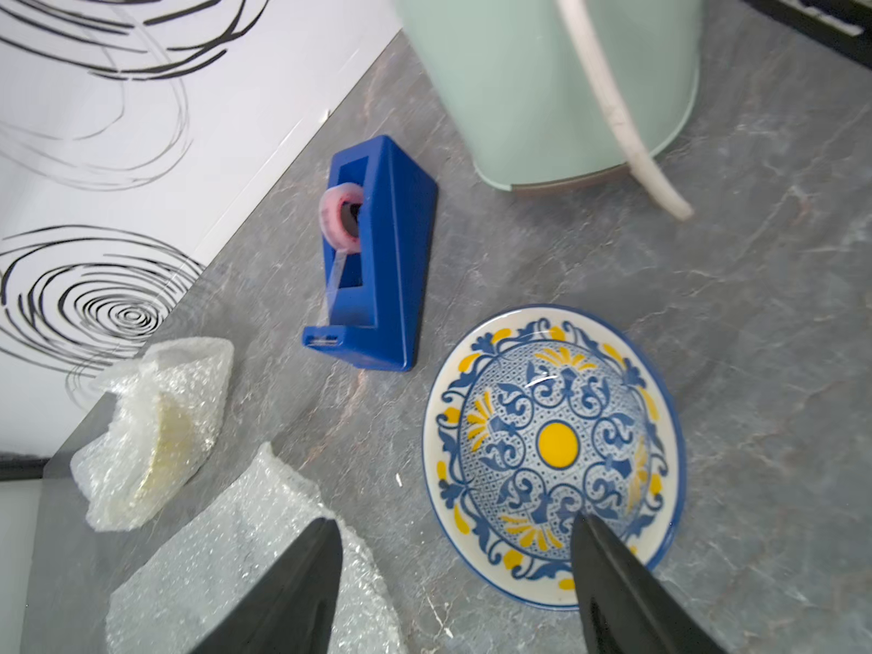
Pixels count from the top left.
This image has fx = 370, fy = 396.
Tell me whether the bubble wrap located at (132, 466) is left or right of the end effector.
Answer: Relative to my fingers, the bubble wrap located at (132, 466) is on my left.
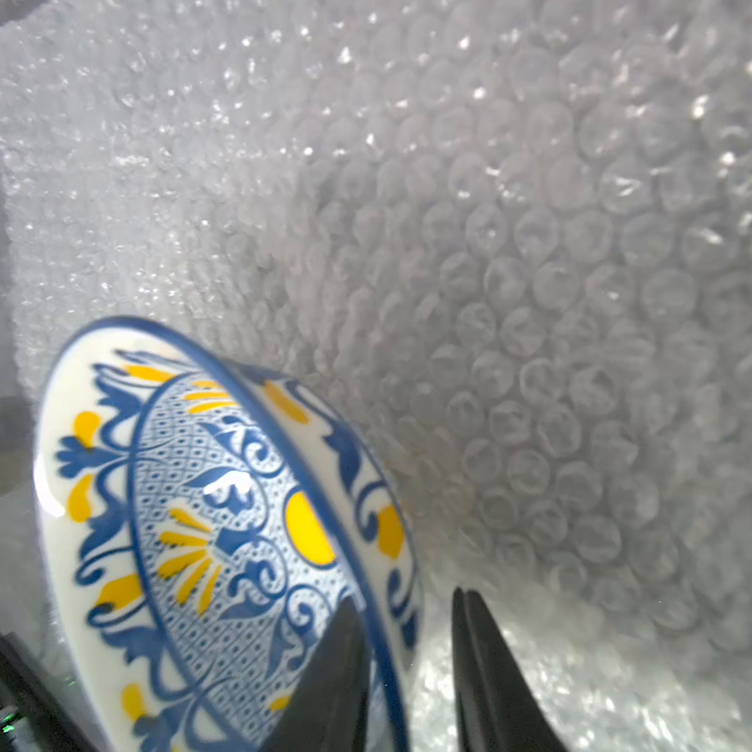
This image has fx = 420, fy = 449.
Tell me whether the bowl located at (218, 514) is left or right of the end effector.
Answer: Relative to my fingers, the bowl is on my left.
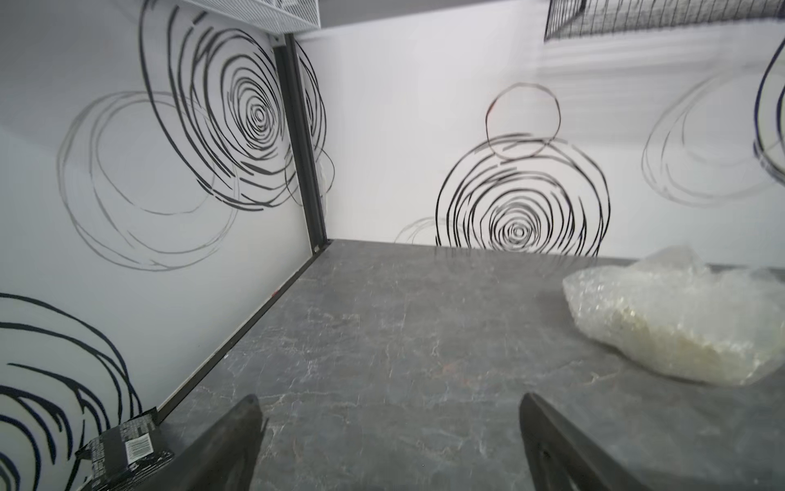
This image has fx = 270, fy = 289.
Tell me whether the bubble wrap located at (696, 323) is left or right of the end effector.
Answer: Relative to my fingers, the bubble wrap is on my right.
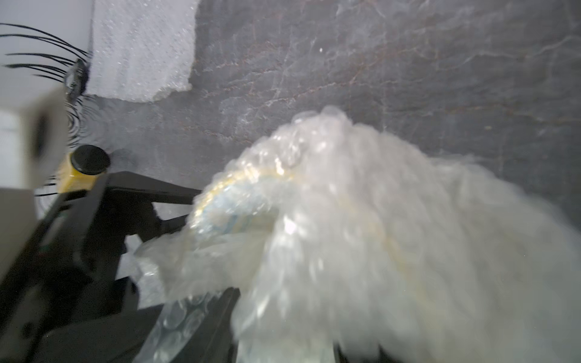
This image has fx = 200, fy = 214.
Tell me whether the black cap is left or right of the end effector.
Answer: Relative to my fingers, the black cap is on my left.
